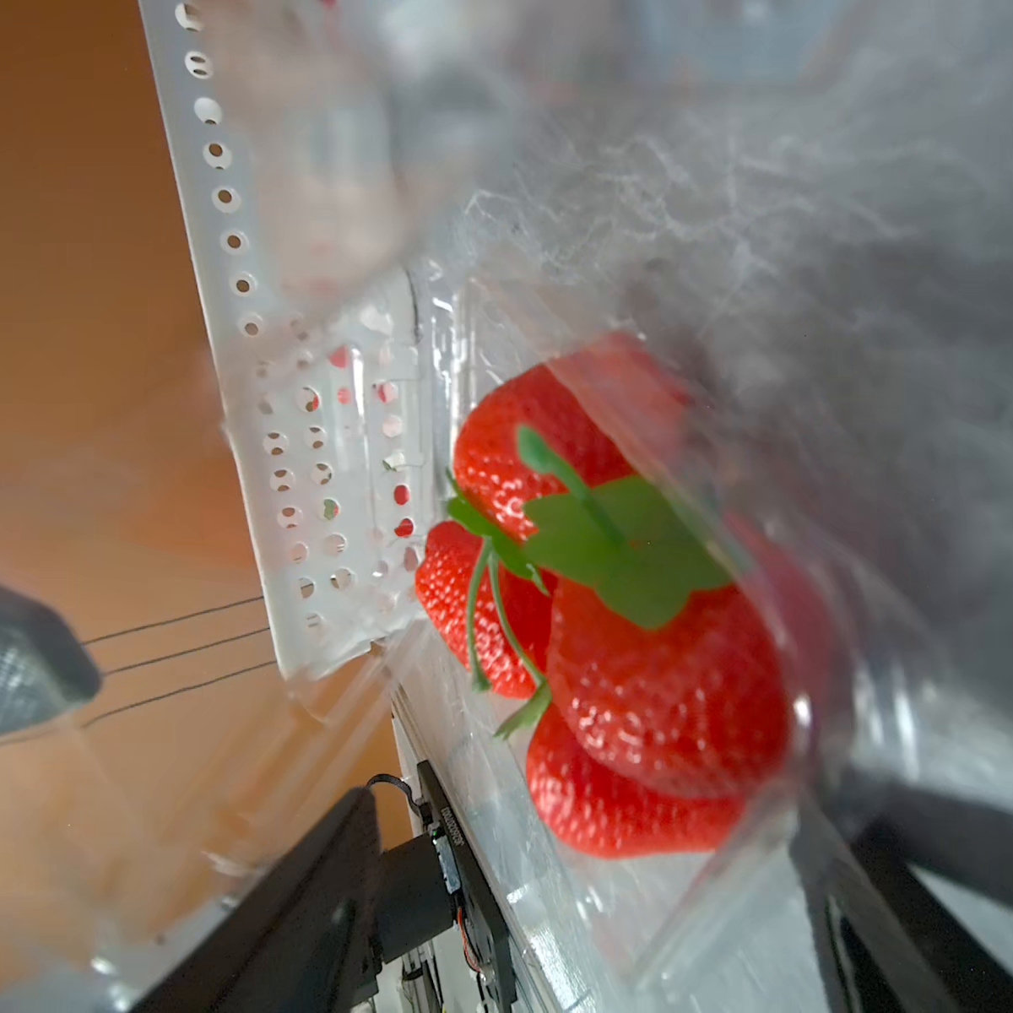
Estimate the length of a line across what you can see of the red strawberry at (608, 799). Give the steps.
Physical size ≈ 3.5 cm
Edge pixels: (527, 760), (711, 850)
Size in pixels = √((711 − 527)² + (850 − 760)²) = 205 px
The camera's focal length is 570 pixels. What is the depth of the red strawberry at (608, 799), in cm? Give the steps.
Depth = focal length × physical size ÷ size in pixels = 570 × 3.5 ÷ 205 = 9.7 cm
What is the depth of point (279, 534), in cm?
22.1
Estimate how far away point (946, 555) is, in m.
0.068
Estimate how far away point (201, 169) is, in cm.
20.9
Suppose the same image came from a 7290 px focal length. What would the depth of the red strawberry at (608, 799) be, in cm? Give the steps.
Depth = focal length × physical size ÷ size in pixels = 7290 × 3.5 ÷ 205 = 124.5 cm
